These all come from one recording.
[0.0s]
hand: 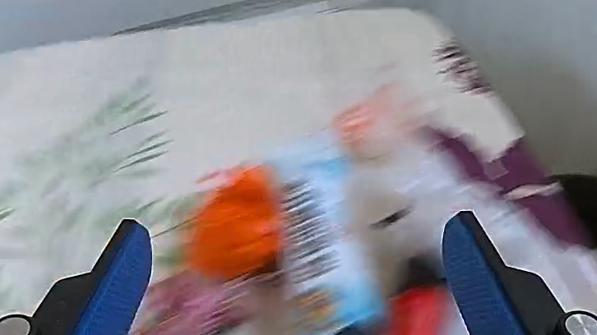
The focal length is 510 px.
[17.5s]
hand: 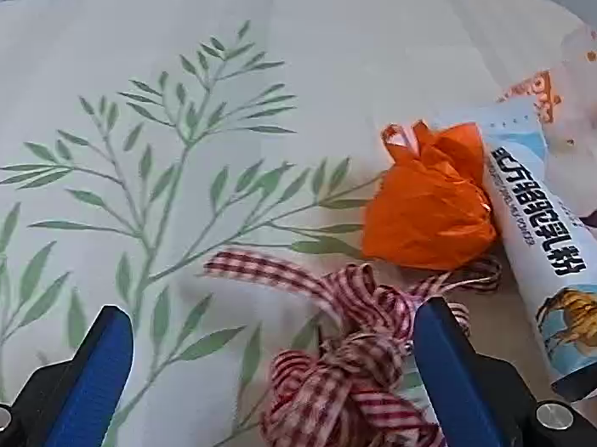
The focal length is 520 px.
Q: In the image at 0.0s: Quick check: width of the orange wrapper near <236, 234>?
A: 4.2 cm.
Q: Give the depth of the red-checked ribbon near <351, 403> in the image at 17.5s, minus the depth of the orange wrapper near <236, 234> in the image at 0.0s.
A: -9.6 cm.
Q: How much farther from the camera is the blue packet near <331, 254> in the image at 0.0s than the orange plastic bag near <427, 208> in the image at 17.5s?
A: 4.8 cm.
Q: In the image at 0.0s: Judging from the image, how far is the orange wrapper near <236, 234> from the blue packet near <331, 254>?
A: 4.1 cm.
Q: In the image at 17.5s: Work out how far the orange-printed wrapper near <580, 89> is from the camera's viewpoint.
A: 20.0 cm.
